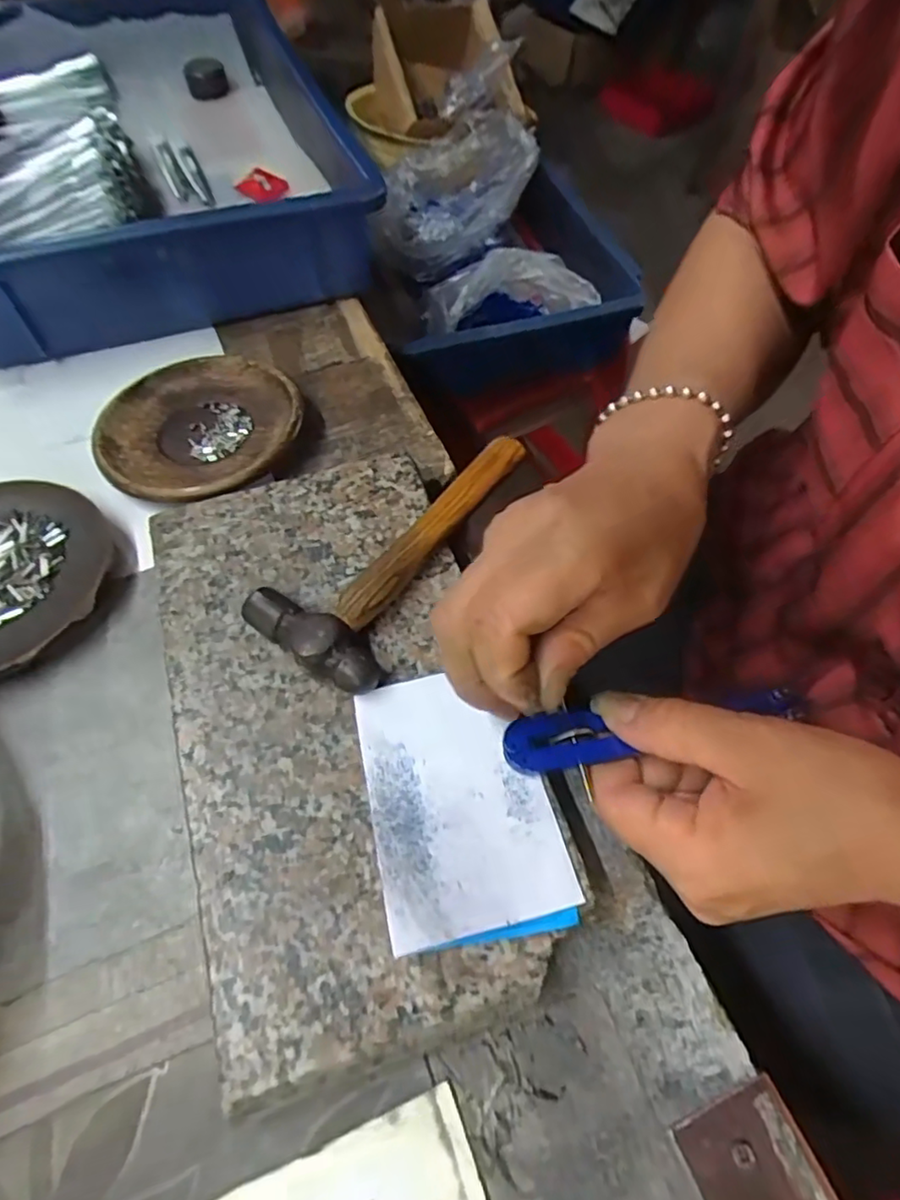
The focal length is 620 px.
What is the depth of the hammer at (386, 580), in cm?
28.2
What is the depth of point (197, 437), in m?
0.347
